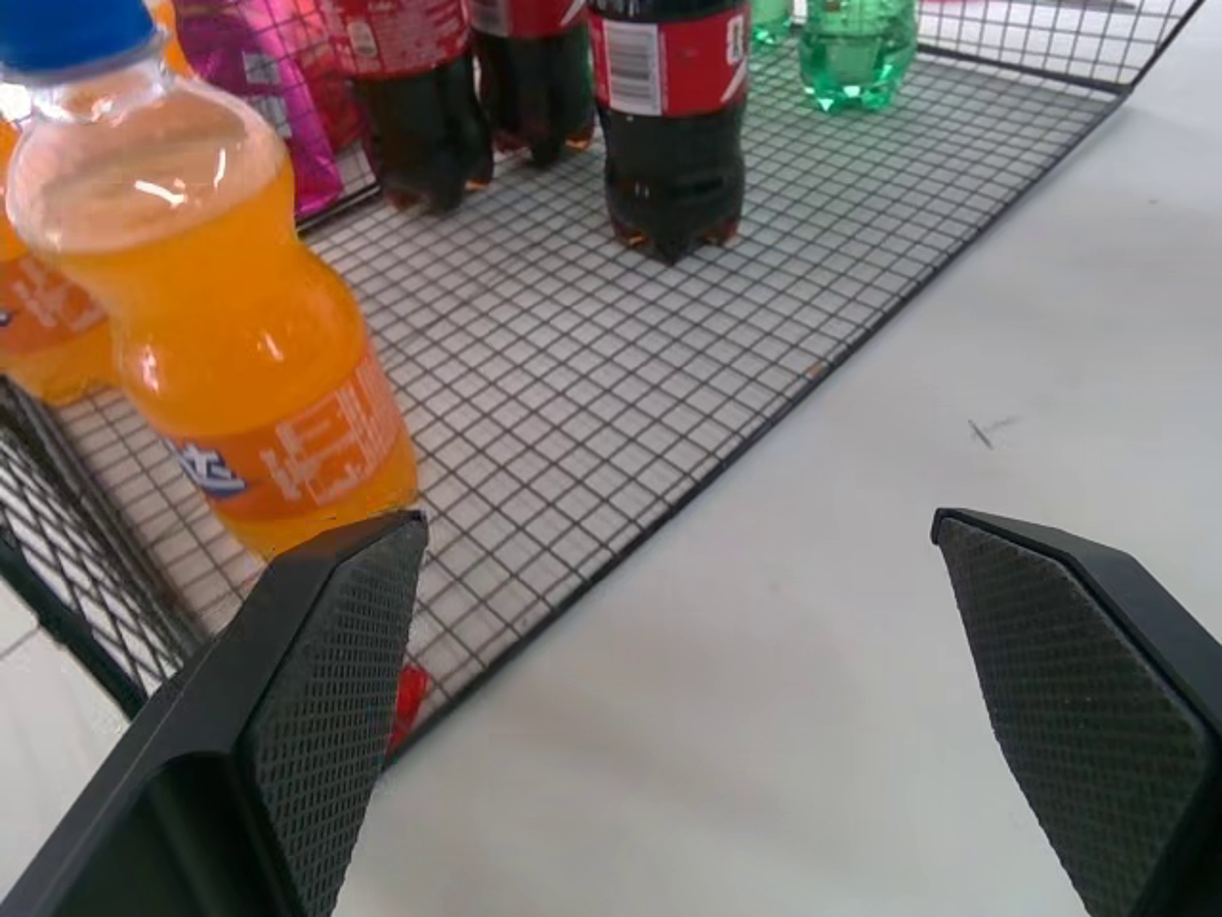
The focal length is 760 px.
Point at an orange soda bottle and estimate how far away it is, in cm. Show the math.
Position in the image: (220, 325)
Endpoints: (111, 314), (292, 193)
Apparent span = sqrt((292 - 111)^2 + (314 - 193)^2) = 218 px
Real span ≈ 4.8 cm
Distance = focal length * real span / apparent span = 760 * 4.8 / 218 = 16.7 cm
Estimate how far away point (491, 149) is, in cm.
36.8
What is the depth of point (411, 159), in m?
0.343
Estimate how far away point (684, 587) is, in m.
0.213
